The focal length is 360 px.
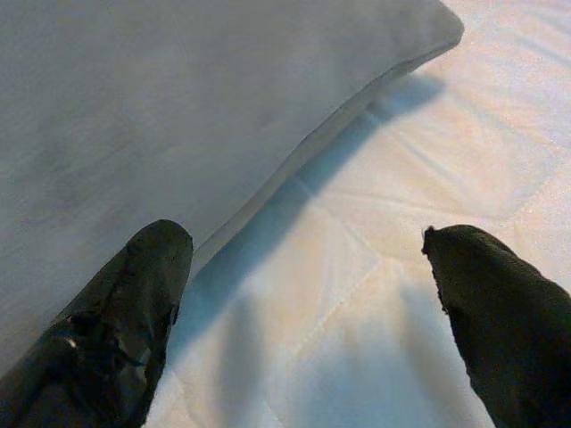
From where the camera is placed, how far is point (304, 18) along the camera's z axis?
171mm

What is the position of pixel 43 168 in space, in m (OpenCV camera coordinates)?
(-0.083, -0.015, 0.122)

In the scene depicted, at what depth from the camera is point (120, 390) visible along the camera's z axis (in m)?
0.06

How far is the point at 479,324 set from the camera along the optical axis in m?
0.08

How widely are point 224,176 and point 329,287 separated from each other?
0.228 feet

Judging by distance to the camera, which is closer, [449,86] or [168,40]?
[168,40]

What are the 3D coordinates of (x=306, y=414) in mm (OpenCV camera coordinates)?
(8, 82, 145)

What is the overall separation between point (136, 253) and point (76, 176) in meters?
0.06

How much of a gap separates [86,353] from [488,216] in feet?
0.58

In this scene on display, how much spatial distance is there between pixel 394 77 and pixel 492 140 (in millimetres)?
63

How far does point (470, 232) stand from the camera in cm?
9.1

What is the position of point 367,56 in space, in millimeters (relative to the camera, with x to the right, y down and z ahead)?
(41, -79, 183)

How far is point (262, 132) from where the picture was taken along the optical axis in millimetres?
162

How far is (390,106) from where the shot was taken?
202mm

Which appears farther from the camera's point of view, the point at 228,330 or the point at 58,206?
the point at 228,330

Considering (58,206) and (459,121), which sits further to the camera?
(459,121)

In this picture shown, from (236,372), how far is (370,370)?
0.06m

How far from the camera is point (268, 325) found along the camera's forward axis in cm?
16.2

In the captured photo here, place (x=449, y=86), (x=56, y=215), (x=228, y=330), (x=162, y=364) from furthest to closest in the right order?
1. (x=449, y=86)
2. (x=228, y=330)
3. (x=56, y=215)
4. (x=162, y=364)

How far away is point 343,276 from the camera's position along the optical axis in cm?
16.8

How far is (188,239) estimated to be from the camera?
100 mm

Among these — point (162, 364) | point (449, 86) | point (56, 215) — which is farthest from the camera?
point (449, 86)

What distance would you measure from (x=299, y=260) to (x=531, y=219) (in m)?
0.11
